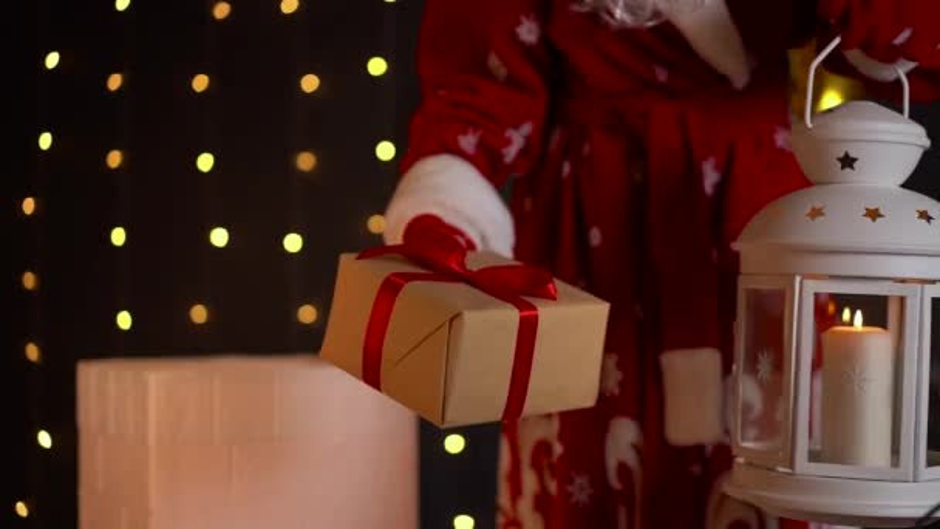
What's the distance to the lit candle at <857, 395> from the camera position?
Roughly 5.3 feet
What's the distance to the point at <626, 246> from the camera position?
Roughly 6.0 feet
What's the distance to the point at <544, 51> from the camera position?
Roughly 6.3 feet
What's the distance to the point at <510, 223> from the camera position?
Roughly 6.3 feet
